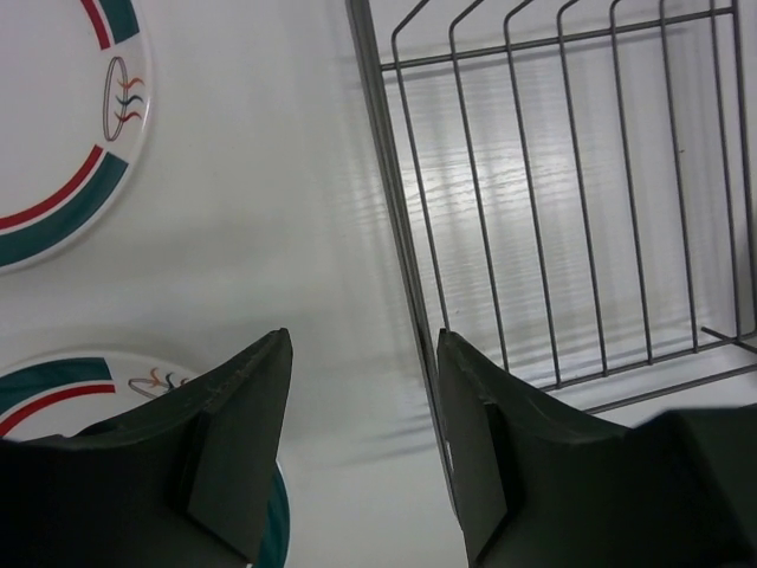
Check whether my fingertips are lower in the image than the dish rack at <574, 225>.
Yes.
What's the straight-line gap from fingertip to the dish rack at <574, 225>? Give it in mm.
188 mm.
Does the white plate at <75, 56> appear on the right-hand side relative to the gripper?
No.
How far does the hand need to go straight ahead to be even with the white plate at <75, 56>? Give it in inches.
5.9 in.
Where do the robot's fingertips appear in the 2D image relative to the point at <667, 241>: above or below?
Below.
